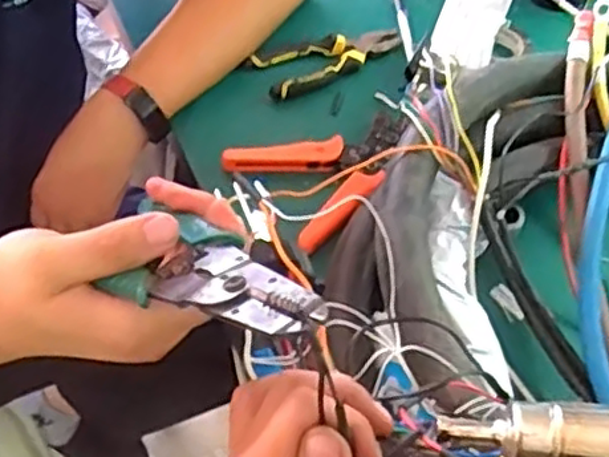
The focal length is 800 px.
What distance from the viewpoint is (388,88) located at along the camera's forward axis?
820mm

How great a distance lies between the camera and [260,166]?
0.733m

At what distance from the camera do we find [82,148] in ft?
2.460

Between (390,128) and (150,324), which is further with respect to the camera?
(390,128)

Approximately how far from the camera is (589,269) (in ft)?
2.063

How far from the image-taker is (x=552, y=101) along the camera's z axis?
0.723 meters

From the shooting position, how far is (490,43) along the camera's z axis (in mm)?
833

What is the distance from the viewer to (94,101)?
752 millimetres

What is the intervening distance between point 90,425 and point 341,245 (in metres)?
0.739

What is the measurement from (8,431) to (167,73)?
704mm

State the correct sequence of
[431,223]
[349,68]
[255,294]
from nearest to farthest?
[255,294] < [431,223] < [349,68]

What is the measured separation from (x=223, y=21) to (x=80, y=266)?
0.506 metres

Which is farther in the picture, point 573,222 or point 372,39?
point 372,39

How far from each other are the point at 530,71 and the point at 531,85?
14mm

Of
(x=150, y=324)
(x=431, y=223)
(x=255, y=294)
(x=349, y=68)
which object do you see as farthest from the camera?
(x=349, y=68)

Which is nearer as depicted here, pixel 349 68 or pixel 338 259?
pixel 338 259

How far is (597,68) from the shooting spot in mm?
733

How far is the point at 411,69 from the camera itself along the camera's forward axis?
0.818 meters

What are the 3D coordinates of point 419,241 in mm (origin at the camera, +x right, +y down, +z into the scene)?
(87, 9, 600)

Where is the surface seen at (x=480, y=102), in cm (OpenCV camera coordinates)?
(15.5, -11.0, 70.2)

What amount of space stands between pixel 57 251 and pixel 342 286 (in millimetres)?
313

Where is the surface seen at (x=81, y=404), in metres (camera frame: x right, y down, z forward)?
(-0.340, 0.268, 1.208)

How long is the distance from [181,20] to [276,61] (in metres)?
0.107
